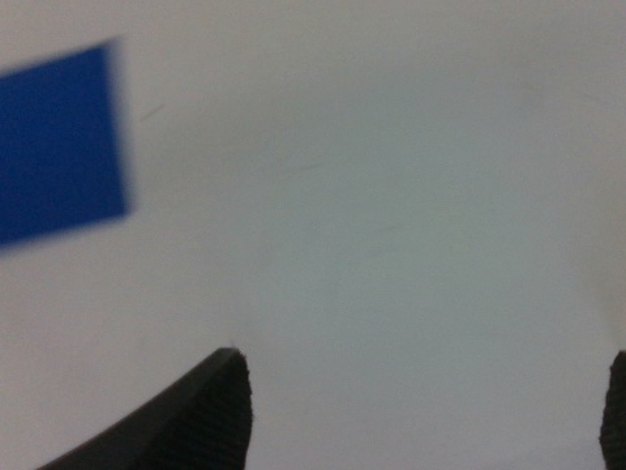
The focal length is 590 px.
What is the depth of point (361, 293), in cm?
32.6
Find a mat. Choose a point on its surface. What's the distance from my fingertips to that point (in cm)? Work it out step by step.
Where the fingertips would meet: pixel (422, 397), depth: about 11.9 cm
Mat: pixel (43, 145), depth: about 36.3 cm
Forward = object depth - fingertip depth = 36.3 - 11.9 = 24.4 cm
Right of the fingertips: about -21.7 cm
Down from the fingertips: about -8.9 cm
Total distance = sqrt(forward^2 + right^2 + down^2) = sqrt(24.4^2 + (-21.7)^2 + (-8.9)^2) = 33.8 cm
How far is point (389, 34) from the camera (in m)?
0.335
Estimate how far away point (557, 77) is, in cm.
31.6
